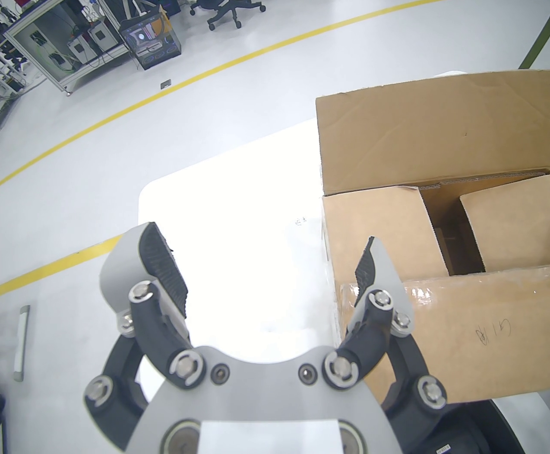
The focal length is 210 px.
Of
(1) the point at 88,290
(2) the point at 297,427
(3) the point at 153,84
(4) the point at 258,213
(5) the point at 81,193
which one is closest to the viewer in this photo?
(2) the point at 297,427

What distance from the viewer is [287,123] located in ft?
4.746

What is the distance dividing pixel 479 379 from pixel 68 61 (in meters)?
3.961

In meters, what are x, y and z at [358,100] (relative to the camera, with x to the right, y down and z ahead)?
(0.101, -0.152, 0.247)

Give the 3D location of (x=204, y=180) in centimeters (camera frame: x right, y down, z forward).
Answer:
(-19.0, -12.6, 55.1)

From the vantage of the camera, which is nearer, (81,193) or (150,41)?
(81,193)

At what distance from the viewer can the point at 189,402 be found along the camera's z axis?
2.04 inches

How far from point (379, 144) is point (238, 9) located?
3.344 m

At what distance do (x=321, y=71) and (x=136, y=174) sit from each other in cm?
166.2

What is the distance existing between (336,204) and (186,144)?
1598 mm

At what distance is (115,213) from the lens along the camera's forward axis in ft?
4.613

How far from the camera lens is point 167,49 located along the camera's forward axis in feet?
6.914

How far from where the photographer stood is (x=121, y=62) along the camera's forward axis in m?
2.390

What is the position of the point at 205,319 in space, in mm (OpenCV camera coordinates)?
(-141, 187, 408)

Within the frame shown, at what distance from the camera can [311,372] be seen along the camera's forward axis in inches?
2.37

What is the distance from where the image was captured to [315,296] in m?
0.388

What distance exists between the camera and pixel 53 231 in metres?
1.465

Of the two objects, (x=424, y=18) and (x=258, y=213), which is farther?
(x=424, y=18)

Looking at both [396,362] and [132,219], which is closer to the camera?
[396,362]

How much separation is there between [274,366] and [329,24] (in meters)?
2.695

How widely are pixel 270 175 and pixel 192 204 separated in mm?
214

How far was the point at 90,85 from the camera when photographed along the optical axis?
2324 mm

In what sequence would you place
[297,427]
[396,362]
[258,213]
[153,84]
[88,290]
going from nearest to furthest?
[297,427], [396,362], [258,213], [88,290], [153,84]
